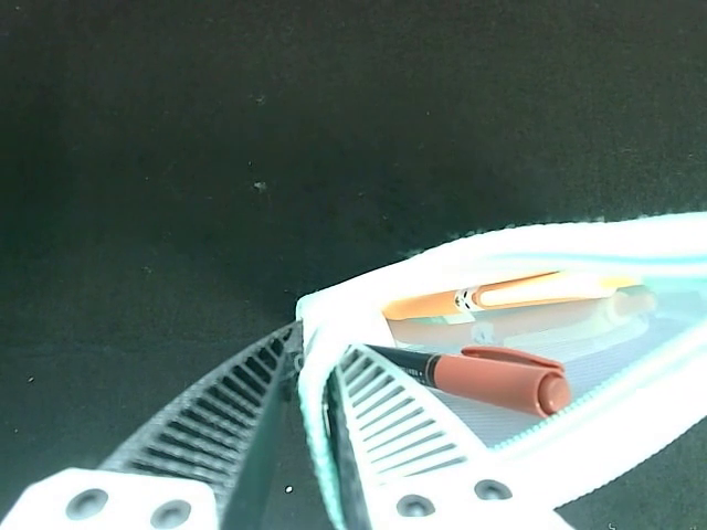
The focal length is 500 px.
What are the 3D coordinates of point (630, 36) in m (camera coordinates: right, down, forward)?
(0.172, -0.143, 0.311)

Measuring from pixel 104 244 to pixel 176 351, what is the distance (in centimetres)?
7.1

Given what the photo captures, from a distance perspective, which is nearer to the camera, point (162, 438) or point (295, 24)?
point (162, 438)

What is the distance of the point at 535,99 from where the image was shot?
30.4cm

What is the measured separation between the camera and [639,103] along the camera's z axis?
308 millimetres

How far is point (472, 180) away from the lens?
0.976 feet

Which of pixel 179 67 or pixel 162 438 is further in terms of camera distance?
pixel 179 67

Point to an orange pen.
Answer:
(530, 292)

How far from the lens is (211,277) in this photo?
28.2 cm

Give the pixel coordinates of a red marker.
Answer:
(497, 379)

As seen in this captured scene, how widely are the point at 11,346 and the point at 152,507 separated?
0.251m

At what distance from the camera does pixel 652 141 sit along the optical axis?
0.307 metres

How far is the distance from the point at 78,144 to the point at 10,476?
0.599 ft

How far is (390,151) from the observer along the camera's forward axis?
0.967 feet

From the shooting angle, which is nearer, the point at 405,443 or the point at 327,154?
the point at 405,443

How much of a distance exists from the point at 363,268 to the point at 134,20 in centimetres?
19.5

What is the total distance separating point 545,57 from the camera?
12.06 inches

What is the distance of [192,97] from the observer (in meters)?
0.287

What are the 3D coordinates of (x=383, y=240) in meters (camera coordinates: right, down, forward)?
(0.018, -0.016, 0.289)
